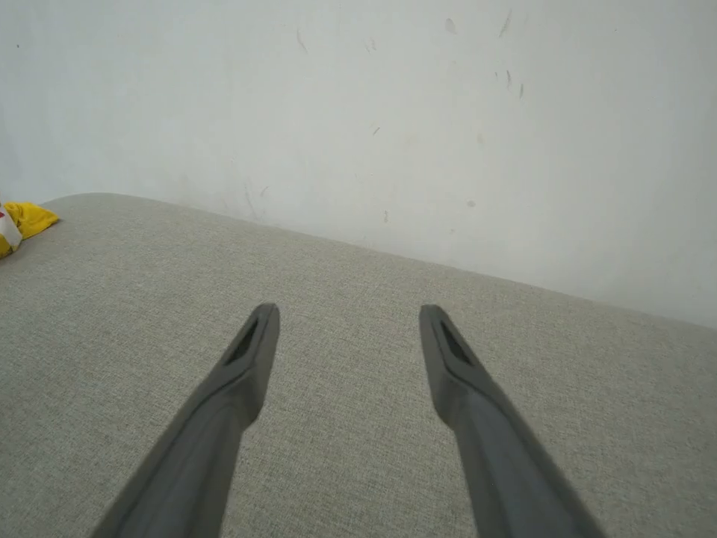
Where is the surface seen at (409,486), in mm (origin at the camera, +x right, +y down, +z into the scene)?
(29, 126, 213)

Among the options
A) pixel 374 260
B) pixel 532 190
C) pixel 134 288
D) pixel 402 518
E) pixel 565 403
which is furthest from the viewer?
pixel 532 190

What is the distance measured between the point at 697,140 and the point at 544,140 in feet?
0.512

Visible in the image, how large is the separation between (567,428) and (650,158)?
35.0cm

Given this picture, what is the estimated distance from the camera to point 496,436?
66 millimetres

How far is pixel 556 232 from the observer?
1.662ft

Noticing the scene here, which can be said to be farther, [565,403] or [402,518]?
[565,403]

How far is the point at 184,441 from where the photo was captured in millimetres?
66

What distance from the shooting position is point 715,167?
0.404m

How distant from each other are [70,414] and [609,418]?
37.5cm

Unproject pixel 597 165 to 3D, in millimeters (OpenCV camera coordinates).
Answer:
(290, -126, 447)

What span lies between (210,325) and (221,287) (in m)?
0.056

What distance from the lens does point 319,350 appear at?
0.972ft

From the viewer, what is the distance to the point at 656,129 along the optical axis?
1.336 ft

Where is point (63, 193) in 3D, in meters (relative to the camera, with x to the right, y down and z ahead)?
(-0.723, -0.184, 0.870)

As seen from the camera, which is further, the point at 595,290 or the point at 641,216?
the point at 595,290

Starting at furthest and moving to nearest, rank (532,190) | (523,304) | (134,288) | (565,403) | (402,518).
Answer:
(532,190), (523,304), (134,288), (565,403), (402,518)

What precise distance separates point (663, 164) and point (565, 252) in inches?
5.95

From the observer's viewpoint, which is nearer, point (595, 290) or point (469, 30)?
point (469, 30)

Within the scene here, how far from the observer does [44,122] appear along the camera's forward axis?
0.764 meters

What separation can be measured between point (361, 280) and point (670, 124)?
38.2 cm

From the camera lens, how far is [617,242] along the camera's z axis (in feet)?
1.587

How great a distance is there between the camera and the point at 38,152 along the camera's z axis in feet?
2.709
